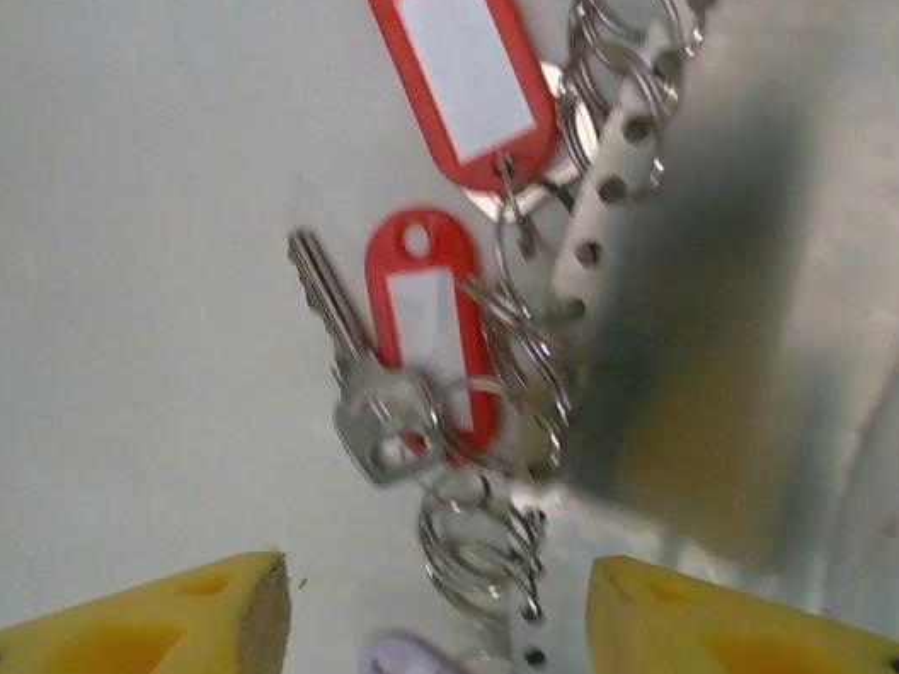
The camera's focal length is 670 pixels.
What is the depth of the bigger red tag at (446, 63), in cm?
10.9
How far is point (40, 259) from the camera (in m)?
0.16
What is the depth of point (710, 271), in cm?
10.5
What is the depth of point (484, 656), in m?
0.14
